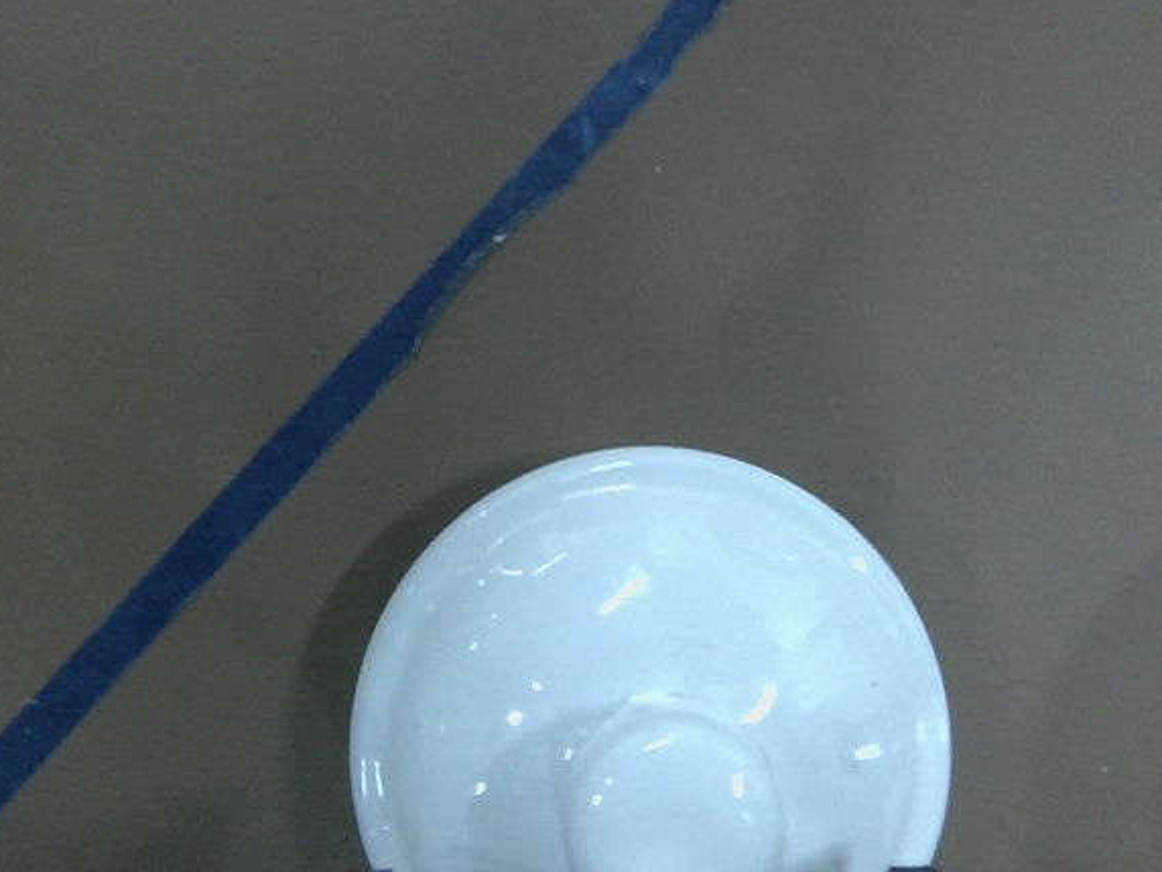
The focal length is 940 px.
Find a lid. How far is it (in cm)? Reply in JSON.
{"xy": [653, 669], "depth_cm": 17.1}
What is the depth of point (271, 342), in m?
0.185
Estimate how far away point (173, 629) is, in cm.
18.2
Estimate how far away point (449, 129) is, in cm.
18.8
